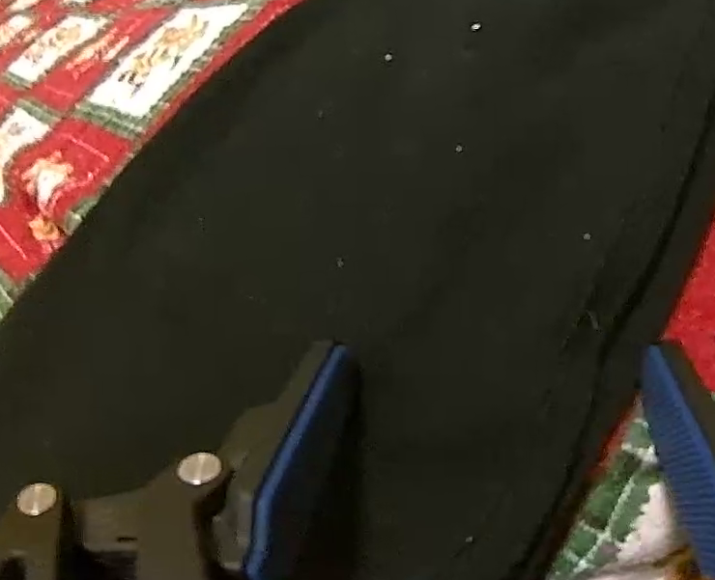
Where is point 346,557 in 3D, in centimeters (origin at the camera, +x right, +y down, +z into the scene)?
(-0.4, 5.1, 10.4)

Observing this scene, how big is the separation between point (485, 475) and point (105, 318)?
3.99 inches

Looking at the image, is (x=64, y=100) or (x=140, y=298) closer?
(x=140, y=298)

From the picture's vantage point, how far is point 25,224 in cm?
22.9

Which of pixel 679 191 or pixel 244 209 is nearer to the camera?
pixel 679 191

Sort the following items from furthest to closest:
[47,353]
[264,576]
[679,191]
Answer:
[47,353]
[679,191]
[264,576]

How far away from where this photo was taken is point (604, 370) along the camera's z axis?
0.112 meters

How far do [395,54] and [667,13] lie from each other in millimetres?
84

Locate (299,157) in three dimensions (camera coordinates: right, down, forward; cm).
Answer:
(-1.6, -3.4, 15.2)

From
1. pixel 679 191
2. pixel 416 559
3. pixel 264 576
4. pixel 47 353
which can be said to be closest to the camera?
pixel 264 576

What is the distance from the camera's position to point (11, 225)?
0.232 m

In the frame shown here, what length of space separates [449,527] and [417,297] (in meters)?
0.048

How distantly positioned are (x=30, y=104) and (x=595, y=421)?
0.351 meters

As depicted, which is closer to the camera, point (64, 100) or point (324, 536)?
point (324, 536)

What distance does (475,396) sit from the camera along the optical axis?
112mm

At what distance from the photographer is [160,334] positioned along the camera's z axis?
139mm

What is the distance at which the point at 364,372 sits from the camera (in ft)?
0.396

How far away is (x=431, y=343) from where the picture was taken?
11.9 centimetres

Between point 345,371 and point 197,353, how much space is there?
0.040 metres

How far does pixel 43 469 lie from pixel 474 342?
0.109 meters

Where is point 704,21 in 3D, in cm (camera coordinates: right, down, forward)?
(10.2, -7.9, 14.0)

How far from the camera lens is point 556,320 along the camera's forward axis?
11.5 cm

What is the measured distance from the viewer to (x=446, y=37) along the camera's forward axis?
0.514ft
